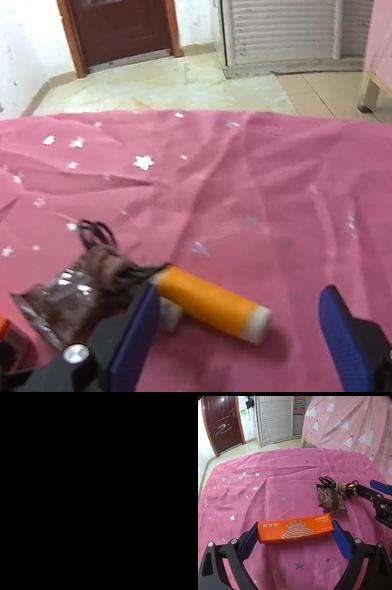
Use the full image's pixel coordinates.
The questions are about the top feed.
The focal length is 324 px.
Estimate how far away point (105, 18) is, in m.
2.034
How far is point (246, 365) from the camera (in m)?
0.126
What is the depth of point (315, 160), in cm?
21.1
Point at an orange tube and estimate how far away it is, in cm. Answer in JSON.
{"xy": [215, 303], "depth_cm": 13.2}
